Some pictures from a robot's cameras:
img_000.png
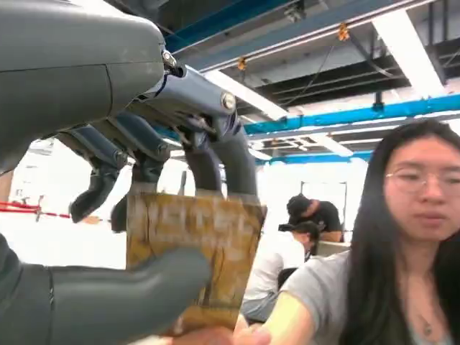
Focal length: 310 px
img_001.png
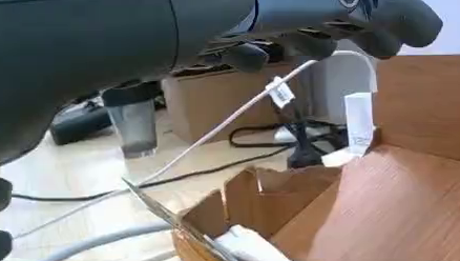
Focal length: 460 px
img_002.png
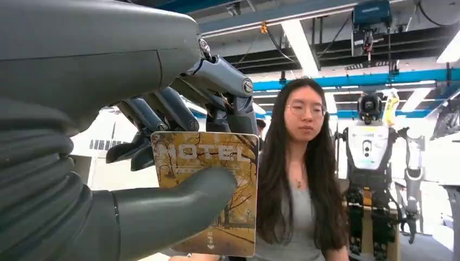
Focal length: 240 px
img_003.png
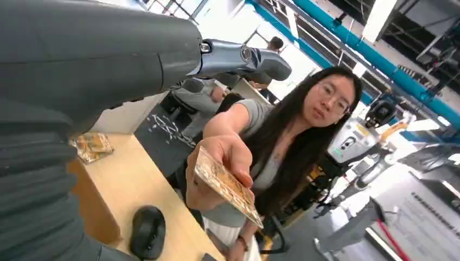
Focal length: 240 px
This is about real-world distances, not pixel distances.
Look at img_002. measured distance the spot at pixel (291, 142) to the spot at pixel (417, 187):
60.1 inches.
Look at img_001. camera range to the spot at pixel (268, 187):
11.7 inches.
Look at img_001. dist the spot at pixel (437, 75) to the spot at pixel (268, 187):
5.0 inches.
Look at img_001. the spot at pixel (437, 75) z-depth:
10.0 inches.
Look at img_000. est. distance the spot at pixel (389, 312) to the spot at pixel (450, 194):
8.8 inches.
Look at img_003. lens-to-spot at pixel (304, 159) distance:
31.7 inches.
